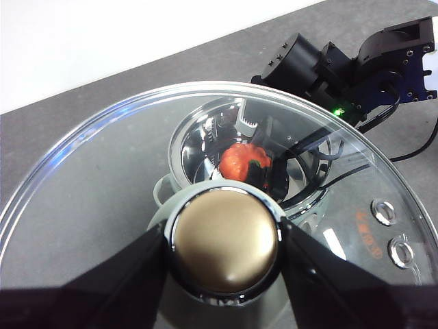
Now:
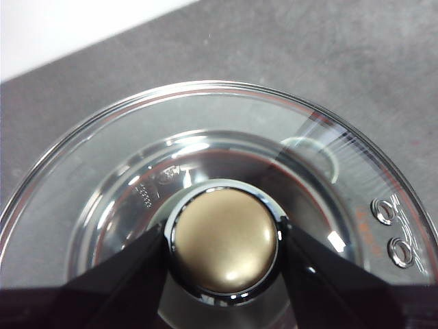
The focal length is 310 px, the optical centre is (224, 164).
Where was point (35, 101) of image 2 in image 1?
[141, 85]
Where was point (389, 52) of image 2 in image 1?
hidden
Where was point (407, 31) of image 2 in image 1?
hidden
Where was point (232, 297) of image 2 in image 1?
moved
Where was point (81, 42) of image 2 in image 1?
[173, 50]
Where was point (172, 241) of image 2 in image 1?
moved
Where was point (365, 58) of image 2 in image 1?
hidden
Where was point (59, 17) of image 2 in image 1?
[163, 31]
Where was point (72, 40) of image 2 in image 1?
[168, 48]
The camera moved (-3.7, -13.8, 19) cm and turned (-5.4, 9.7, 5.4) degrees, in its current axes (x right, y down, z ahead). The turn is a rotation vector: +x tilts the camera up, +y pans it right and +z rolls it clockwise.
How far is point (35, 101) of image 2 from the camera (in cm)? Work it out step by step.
Same point in image 1: (141, 85)
Lens distortion: small
Corrected for the turn = (141, 85) rotated by (5.4, -9.7, -5.4) degrees = (69, 58)
Shift in y = 58 - 101 = -43 px
Pixels from centre = 58 - 164 = -106 px
Depth = (focal length * move down - pixels from centre * move ahead) / shift = (310 * (-13.8) - (-106) * 19) / (-43) = (-4278 - (-2014)) / (-43) = -2264 / (-43) = 52.7 cm
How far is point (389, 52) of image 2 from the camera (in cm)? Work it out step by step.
Same point in image 1: hidden, so can't triangulate
Estimated depth ~ 61.2 cm
